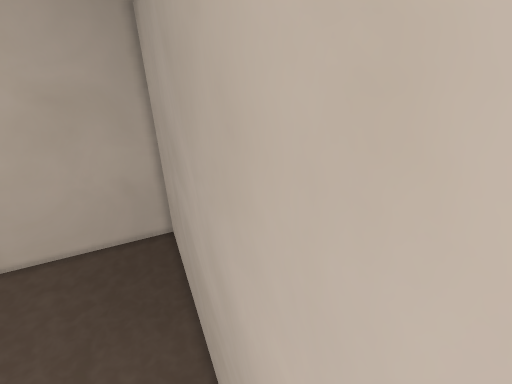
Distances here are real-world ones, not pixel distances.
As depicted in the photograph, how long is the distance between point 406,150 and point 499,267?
0.04 m

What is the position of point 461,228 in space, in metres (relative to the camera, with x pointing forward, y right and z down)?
(0.102, 0.063, 0.011)

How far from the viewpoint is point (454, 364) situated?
11.6 cm

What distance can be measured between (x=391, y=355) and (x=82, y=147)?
1.27 metres

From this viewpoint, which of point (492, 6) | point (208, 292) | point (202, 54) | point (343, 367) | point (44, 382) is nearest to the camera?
point (492, 6)

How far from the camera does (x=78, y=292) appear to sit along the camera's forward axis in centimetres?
128.4

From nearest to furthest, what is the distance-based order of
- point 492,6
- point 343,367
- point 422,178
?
point 492,6 < point 422,178 < point 343,367

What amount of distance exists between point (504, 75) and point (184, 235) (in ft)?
3.33

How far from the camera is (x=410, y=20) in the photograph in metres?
0.10

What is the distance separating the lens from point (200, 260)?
2.551 feet

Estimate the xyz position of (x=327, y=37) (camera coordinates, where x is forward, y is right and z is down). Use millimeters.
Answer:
(145, 31, -67)

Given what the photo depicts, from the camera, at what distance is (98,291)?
1.29 m

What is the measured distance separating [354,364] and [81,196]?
4.379ft

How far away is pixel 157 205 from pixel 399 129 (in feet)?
4.66

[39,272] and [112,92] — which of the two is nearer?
[112,92]

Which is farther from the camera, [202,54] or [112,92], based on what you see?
[112,92]

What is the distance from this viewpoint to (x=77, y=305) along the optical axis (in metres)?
1.24

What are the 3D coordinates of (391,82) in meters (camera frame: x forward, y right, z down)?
(0.116, 0.047, -0.038)

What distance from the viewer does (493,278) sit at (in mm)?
96

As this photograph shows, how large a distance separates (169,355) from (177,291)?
25.2cm

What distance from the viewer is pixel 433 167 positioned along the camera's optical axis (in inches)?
4.22

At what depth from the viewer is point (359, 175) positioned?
5.68 inches

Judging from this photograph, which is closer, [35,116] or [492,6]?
[492,6]
